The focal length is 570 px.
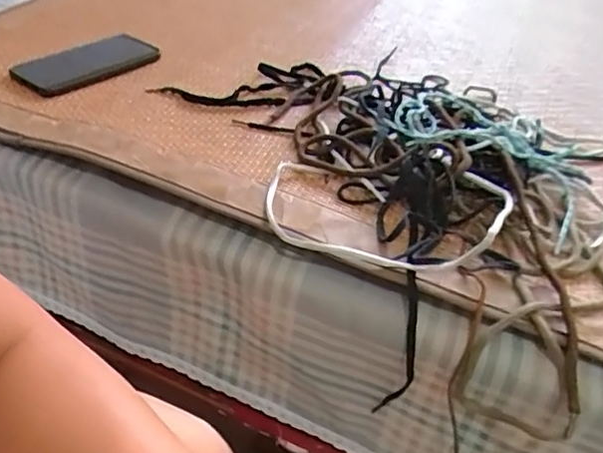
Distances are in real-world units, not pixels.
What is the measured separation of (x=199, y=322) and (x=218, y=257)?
94 mm

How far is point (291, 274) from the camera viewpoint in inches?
17.78

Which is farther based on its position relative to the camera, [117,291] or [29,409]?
[117,291]

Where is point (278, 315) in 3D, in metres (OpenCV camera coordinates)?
(-0.019, 0.073, 0.468)

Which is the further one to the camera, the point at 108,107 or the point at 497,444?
the point at 108,107

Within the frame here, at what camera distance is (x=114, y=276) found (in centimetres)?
53.5

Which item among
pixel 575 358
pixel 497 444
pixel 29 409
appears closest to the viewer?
pixel 29 409

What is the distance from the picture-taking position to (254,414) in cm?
55.7

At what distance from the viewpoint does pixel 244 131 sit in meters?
0.573

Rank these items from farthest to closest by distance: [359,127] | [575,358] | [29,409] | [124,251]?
[359,127]
[124,251]
[575,358]
[29,409]

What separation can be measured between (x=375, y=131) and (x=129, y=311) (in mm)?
299

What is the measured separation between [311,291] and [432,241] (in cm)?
10.5

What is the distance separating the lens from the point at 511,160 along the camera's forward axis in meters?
0.527

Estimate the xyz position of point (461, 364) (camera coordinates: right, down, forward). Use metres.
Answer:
(0.117, 0.101, 0.424)

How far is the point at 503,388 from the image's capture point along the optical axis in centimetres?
41.7

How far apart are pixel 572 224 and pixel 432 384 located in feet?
0.643

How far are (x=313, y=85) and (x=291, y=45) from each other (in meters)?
0.201

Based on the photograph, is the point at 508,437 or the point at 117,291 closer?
the point at 508,437

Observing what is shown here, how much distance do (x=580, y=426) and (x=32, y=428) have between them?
34.9 cm

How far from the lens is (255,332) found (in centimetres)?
49.7

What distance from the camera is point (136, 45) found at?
27.71 inches

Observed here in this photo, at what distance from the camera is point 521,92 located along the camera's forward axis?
70.7 cm

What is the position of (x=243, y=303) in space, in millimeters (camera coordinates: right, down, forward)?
(-51, 68, 497)
